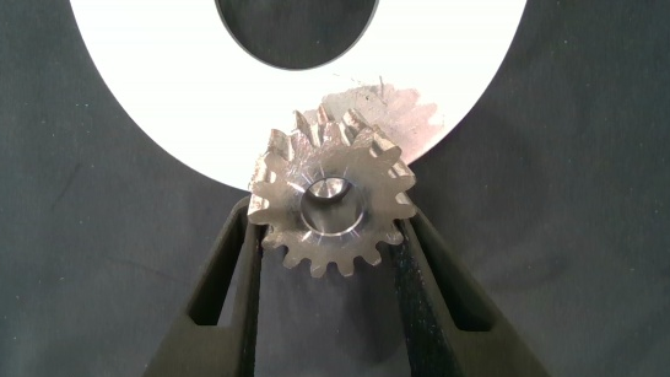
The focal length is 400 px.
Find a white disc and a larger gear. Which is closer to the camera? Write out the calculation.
White disc: at (205, 97), depth ≈ 13.3 cm
Larger gear: at (333, 178), depth ≈ 10.6 cm
Compare the depths: 10.6 < 13.3
Answer: larger gear
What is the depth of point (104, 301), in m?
0.17
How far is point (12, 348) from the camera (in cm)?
18.7
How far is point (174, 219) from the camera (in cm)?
15.8
